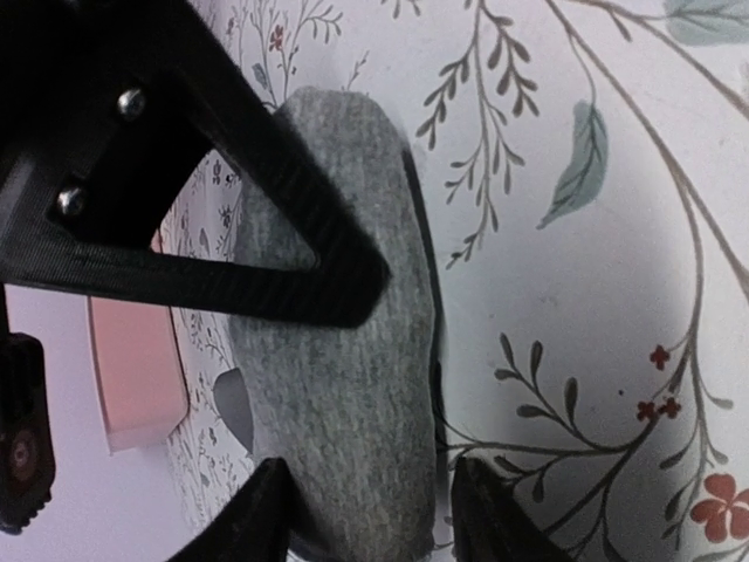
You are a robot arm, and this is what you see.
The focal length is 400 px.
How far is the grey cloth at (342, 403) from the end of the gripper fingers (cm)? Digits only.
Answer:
2.9
